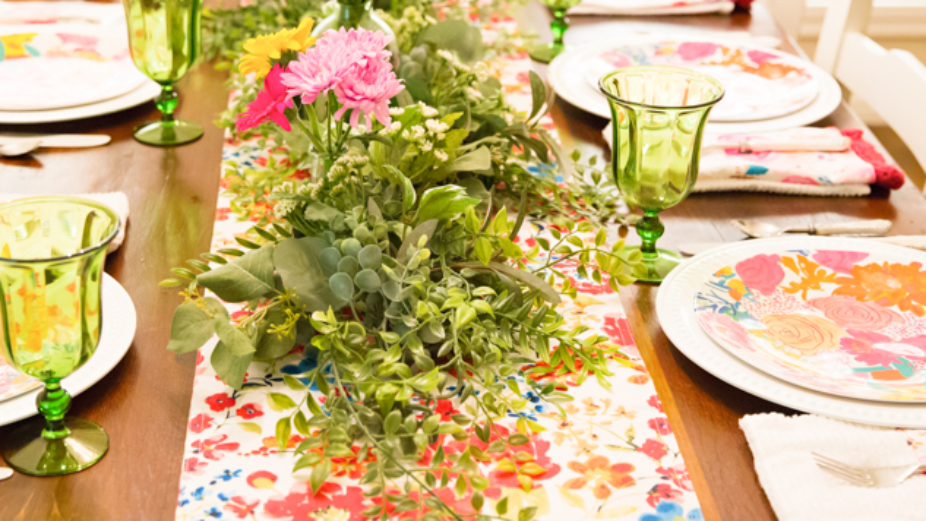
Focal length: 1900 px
Of the floral patterned salad plate near 868,322 and the green glass goblet near 47,315, which has the smaller depth?
the green glass goblet
How far into the scene is the spot at pixel 151,429, counting from the camera? Roughly is fine. Spell it out.
one hundred twenty-four centimetres
I'd like the distance from the camera to the white dinner plate near 855,409. Roughly is fine. Spell it out.
one hundred twenty-five centimetres
Guess how far the spot at pixel 726,305 is from the lens. Roughly is fine. Spell it out.
one hundred thirty-six centimetres
Next, the distance between the white dinner plate near 855,409 and the floral patterned salad plate near 868,322. Roughly is fine. Spell it out.
twelve centimetres
If I'm looking through this camera, how far away is the spot at pixel 59,218? Roughly is fine. Spell it out.
one hundred twenty-four centimetres
The spot at pixel 884,258 to the green glass goblet near 47,315, how far? Roughly is fine. Spell it out.
sixty-three centimetres
How far into the scene is the spot at pixel 884,258, counting from the camera? Roughly is fine. Spell it out.
one hundred forty-two centimetres
